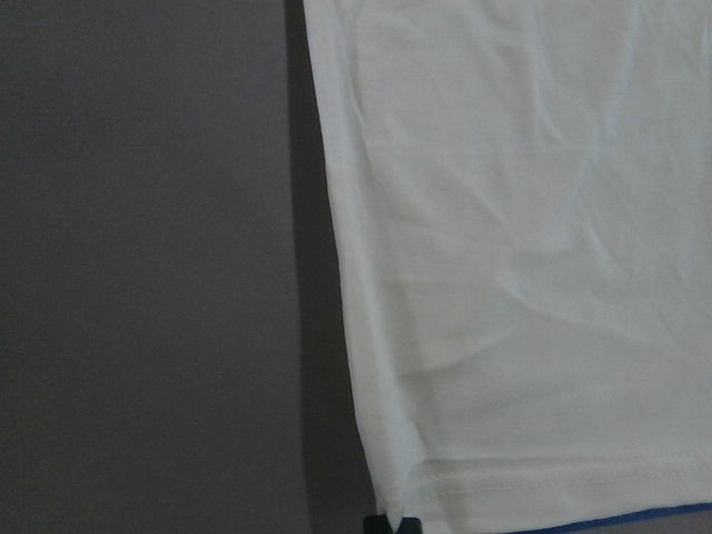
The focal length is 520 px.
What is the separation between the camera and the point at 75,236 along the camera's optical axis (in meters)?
0.170

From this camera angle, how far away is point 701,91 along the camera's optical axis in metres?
0.222

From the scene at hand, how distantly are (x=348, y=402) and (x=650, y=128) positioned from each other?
16.9 centimetres

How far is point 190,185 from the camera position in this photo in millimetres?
177

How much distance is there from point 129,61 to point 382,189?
9.7 centimetres

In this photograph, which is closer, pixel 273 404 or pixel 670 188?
pixel 273 404

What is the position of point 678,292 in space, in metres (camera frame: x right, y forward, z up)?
(0.134, 0.215, -0.009)

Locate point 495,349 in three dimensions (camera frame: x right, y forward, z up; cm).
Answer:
(5.3, 19.6, -3.0)

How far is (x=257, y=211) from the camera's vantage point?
181mm

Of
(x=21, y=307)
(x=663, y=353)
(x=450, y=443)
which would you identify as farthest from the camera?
(x=663, y=353)

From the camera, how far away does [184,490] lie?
0.563 ft

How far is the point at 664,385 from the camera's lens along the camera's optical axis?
8.29 inches

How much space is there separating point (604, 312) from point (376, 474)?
113 millimetres

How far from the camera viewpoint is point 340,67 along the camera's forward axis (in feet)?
0.627

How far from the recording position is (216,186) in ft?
0.586

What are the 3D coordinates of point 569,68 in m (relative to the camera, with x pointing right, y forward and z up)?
(0.086, 0.210, 0.082)

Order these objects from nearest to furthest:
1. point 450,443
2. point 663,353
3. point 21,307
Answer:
point 21,307 < point 450,443 < point 663,353

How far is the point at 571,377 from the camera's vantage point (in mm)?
202

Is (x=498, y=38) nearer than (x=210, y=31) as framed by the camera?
No

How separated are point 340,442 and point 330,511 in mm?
24

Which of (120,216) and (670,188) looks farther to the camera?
(670,188)

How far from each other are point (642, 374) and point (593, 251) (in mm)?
53

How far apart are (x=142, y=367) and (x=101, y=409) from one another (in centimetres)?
1.8
